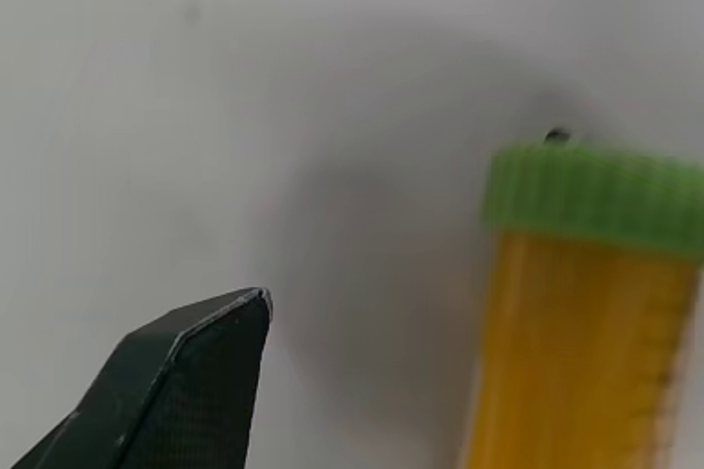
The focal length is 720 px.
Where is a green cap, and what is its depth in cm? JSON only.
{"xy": [568, 189], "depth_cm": 9.3}
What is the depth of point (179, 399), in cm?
6.9
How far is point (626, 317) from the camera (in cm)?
9.4
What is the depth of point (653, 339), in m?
0.096
